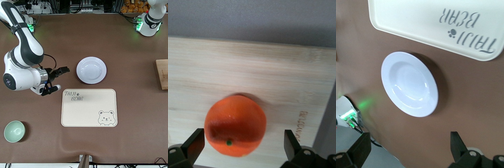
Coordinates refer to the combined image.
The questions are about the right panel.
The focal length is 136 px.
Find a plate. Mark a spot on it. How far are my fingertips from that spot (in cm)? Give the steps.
Where the fingertips would meet: pixel (410, 133), depth ≈ 16.4 cm
Plate: pixel (409, 84), depth ≈ 44.4 cm
Ahead = object depth - fingertip depth = 44.4 - 16.4 = 28.0 cm
Right of the fingertips ≈ -2.1 cm
Down from the fingertips ≈ -6.0 cm
Distance = sqrt(ahead^2 + right^2 + down^2) = sqrt(28.0^2 + (-2.1)^2 + (-6.0)^2) = 28.7 cm
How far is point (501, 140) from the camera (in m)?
0.35
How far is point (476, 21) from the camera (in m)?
0.27
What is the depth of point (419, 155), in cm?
61.5
